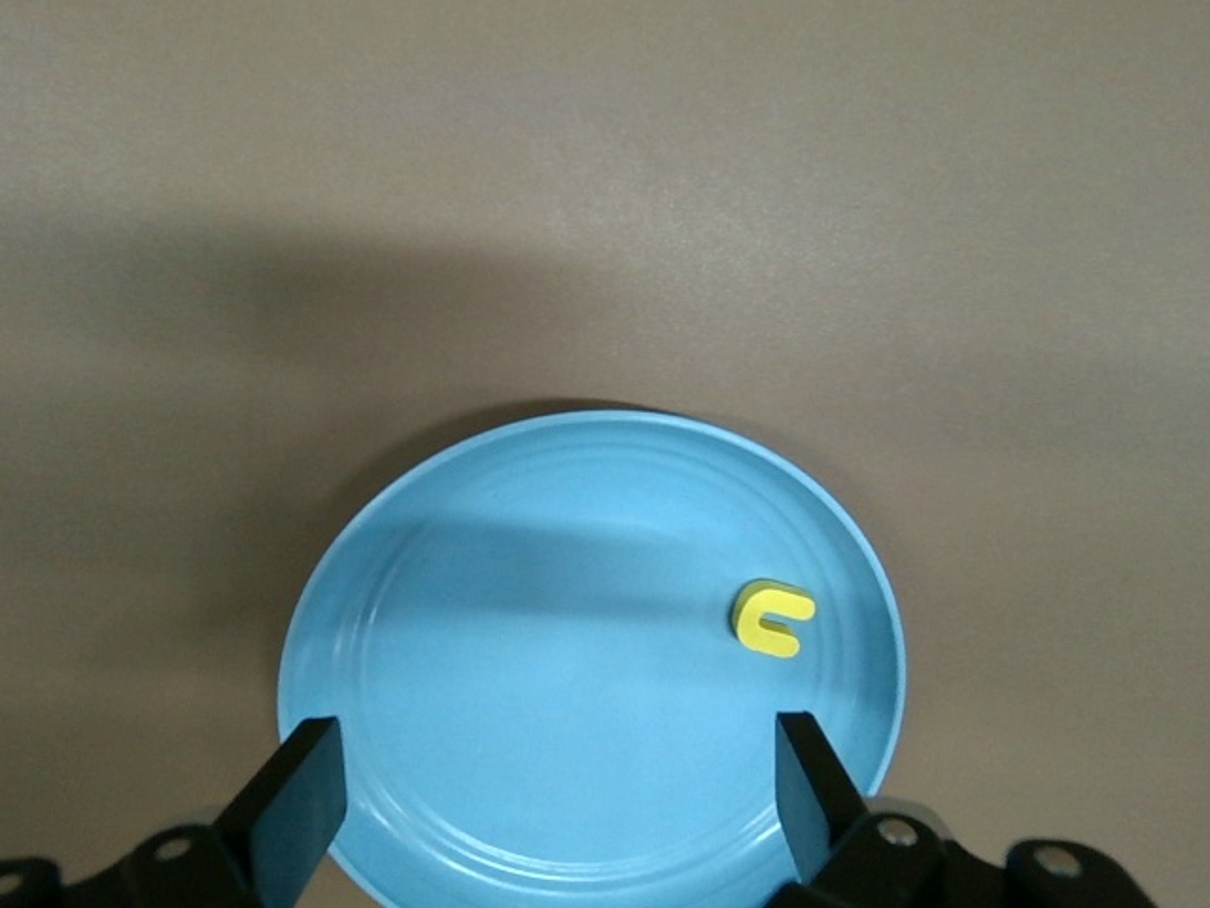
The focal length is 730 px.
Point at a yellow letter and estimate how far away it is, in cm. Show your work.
Position in the image: (772, 617)
Edge pixels: (760, 651), (783, 583)
Size in pixels = sqrt((783 - 760)^2 + (651 - 583)^2) = 72 px
True size: about 2.4 cm
Depth = focal length * true size / size in pixels = 730 * 2.4 / 72 = 24.3 cm
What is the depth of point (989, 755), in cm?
27.3
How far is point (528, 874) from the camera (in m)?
0.26
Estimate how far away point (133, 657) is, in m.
0.23
